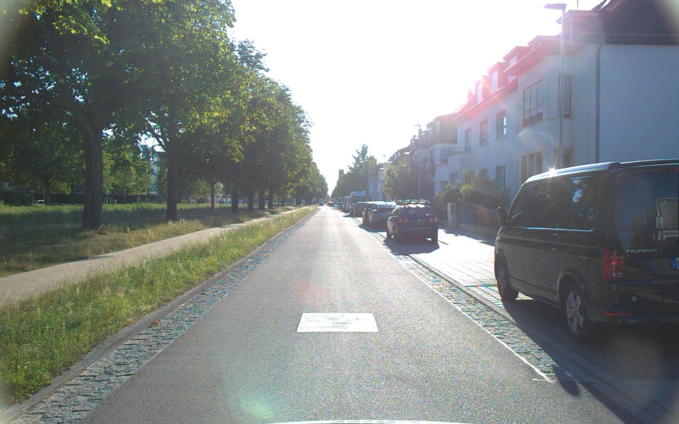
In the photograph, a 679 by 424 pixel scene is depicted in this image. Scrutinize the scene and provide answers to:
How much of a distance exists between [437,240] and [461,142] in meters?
21.8

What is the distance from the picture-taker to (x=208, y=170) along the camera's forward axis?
38.6 metres

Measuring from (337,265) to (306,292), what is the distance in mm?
4427

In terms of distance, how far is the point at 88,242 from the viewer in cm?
1668

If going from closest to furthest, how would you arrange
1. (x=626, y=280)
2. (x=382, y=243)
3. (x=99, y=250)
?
(x=626, y=280) → (x=99, y=250) → (x=382, y=243)

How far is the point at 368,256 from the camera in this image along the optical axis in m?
17.4

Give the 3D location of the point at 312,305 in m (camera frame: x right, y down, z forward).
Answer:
(-0.51, 1.42, 8.80)

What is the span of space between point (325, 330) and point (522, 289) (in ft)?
14.4

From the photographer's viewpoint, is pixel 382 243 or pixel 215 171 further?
pixel 215 171

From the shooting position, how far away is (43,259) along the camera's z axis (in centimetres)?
1308

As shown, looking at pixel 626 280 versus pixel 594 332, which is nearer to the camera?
pixel 626 280

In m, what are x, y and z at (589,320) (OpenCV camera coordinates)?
(2.72, 1.19, 6.35)

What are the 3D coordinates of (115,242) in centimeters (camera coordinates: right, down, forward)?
(-705, 100, 1756)

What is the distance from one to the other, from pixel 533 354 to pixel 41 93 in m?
16.7

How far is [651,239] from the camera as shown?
5735 mm

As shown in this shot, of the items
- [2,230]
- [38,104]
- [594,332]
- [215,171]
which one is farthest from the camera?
[215,171]

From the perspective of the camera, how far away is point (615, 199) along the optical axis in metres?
5.89

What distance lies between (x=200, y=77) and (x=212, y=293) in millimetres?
10042

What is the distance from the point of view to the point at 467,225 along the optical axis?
28989 millimetres

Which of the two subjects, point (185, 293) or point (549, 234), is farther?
point (185, 293)

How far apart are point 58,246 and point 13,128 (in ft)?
14.8

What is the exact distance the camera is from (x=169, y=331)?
7.20 m

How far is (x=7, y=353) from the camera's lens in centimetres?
556
